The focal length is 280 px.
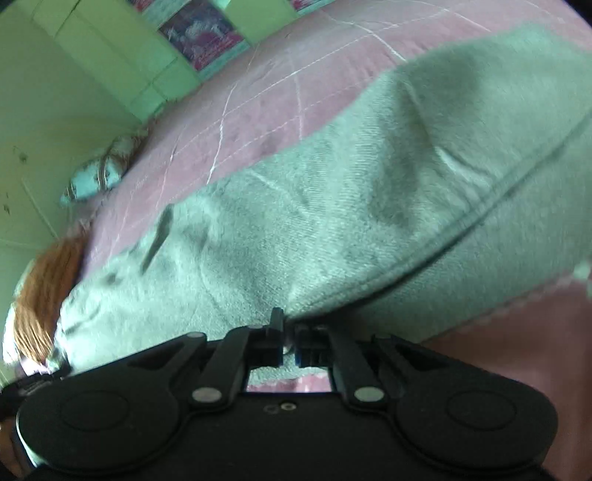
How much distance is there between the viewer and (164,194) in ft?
1.48

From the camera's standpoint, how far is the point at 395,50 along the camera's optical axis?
280 mm

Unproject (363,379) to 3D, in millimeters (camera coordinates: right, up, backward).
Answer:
(18, -32, -64)

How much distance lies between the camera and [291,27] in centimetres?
80.5

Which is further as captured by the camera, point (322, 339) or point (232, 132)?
point (232, 132)

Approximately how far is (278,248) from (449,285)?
4.25 inches

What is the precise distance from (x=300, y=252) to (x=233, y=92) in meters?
0.53

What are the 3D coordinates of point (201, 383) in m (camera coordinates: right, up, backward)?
(-0.022, -0.032, -0.061)

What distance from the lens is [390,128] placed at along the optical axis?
0.14 meters

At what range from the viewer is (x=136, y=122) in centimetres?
165.0

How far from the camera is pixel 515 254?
0.10 metres

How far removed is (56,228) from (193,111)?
913 mm

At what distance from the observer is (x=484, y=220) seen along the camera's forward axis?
4.48 inches

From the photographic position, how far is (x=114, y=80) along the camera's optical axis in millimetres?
1387

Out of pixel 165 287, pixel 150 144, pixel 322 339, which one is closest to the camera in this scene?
pixel 322 339

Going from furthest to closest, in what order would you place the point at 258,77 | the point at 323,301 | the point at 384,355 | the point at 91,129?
the point at 91,129, the point at 258,77, the point at 323,301, the point at 384,355

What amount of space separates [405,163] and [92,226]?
94.8 cm

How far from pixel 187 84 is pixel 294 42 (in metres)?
1.34

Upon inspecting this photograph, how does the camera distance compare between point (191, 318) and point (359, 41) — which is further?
point (359, 41)

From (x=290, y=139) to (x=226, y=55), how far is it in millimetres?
1636

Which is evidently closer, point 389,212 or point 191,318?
point 389,212

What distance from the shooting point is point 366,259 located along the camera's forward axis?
0.399ft

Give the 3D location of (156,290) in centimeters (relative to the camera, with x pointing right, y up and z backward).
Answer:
(-14.1, -4.0, -26.4)
